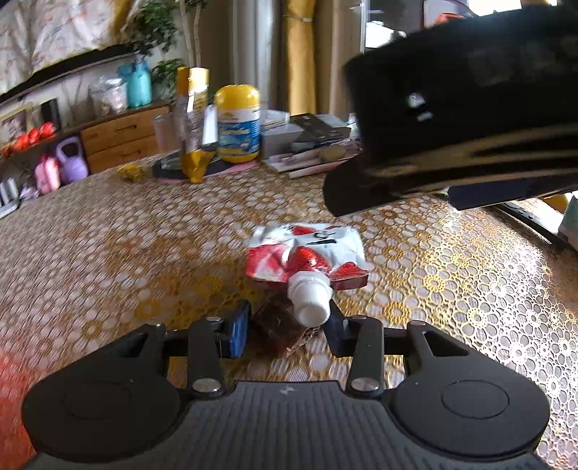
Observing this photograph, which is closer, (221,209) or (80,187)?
(221,209)

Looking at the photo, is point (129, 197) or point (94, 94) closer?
point (129, 197)

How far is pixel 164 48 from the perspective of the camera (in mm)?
1093

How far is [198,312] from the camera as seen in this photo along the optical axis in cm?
16.5

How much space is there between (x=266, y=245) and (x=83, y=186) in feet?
1.26

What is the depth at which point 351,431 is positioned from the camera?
44mm

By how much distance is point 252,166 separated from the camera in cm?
36.1

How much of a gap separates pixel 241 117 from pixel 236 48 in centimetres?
125.8

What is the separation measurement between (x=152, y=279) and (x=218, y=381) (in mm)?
152

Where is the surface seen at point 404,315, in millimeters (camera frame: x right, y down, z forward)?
(77, 49, 162)

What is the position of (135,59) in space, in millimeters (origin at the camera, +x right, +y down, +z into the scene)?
(-842, -1010, 1079)

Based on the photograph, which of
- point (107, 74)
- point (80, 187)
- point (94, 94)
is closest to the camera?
point (80, 187)

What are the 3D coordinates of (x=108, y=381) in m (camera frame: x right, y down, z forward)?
(-0.046, 0.036, 0.052)

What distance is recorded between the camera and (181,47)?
1.14m

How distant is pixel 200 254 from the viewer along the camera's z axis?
0.21m

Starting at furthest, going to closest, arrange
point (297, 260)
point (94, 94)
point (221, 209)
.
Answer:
point (94, 94)
point (221, 209)
point (297, 260)

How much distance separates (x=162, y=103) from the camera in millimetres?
1156

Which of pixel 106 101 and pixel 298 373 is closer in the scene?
pixel 298 373

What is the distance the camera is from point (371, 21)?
3.573 feet

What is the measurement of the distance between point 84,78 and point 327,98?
1443 millimetres

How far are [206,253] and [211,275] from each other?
28 millimetres

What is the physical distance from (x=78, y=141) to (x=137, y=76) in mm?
453

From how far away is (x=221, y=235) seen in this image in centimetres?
23.4
